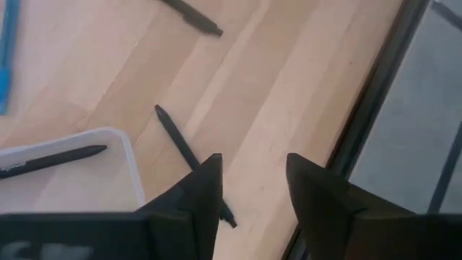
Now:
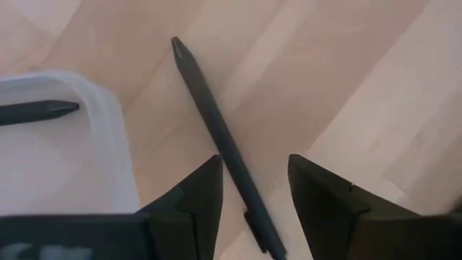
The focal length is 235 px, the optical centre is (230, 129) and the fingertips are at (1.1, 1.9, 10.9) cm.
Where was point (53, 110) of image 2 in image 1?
[93, 150]
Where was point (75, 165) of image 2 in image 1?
[106, 182]
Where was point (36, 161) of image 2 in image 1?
[83, 182]
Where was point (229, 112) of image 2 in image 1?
[189, 141]
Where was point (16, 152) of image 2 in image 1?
[71, 178]
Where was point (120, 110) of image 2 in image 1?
[131, 146]
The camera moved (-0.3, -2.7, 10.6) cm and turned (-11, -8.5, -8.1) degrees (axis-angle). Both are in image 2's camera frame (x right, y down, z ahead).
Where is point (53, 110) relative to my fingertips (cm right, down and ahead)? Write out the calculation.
Same point in image 1: (93, 150)
Lens distortion: small
With the camera's turn undone = (93, 150) rotated by (11, 8.5, 8.1) degrees = (137, 89)
Shift in x = 137 − 53 = 84 px
Pixels from centre = 137 − 230 = -93 px
Depth = (focal length × move right − pixels from centre × move ahead) / shift = (235 × (-0.3) − (-93) × 10.6) / 84 = (-70.5 − (-985.8)) / 84 = 915.3 / 84 = 10.9 cm
Right of the camera = (x − centre x) × depth / focal length = (53 − 230) × 10.9 / 235 = -8.2 cm
Down from the camera = (y − centre y) × depth / focal length = (110 − 129) × 10.9 / 235 = -0.9 cm
Offset = (right, down, depth) − fingertips = (-8.2, -0.9, 10.9) − (1.1, 1.9, 10.9) = (-9.3, -2.8, 0.0) cm
If I closed now, would that point be between the fingertips? no
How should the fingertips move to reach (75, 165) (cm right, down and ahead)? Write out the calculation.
Same point in image 1: (106, 182)
Lens distortion: small
With the camera's turn undone = (106, 182) rotated by (11, 8.5, 8.1) degrees = (147, 120)
Shift in x = 147 − 75 = 72 px
Pixels from centre = 147 − 230 = -83 px
Depth = (focal length × move right − pixels from centre × move ahead) / shift = (235 × (-0.3) − (-83) × 10.6) / 72 = (-70.5 − (-879.8)) / 72 = 809.3 / 72 = 11.2 cm
Right of the camera = (x − centre x) × depth / focal length = (75 − 230) × 11.2 / 235 = -7.4 cm
Down from the camera = (y − centre y) × depth / focal length = (165 − 129) × 11.2 / 235 = 1.7 cm
Offset = (right, down, depth) − fingertips = (-7.4, 1.7, 11.2) − (1.1, 1.9, 10.9) = (-8.5, -0.2, 0.3) cm
If I closed now, would that point be between the fingertips? no
